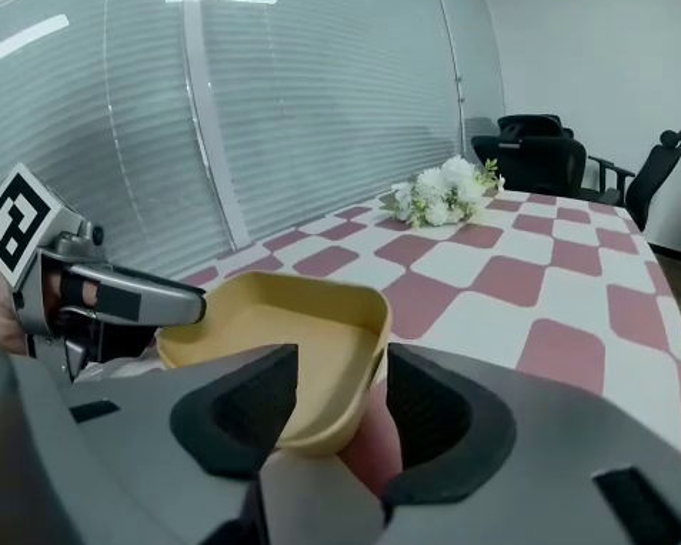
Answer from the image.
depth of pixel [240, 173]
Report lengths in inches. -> roughly 14.7 inches
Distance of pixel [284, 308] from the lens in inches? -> roughly 8.3 inches
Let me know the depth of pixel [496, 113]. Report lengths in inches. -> roughly 42.7 inches
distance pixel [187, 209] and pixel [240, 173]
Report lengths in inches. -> roughly 4.9 inches
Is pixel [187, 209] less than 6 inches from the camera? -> nope
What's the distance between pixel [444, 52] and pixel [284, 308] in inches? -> roughly 46.6 inches
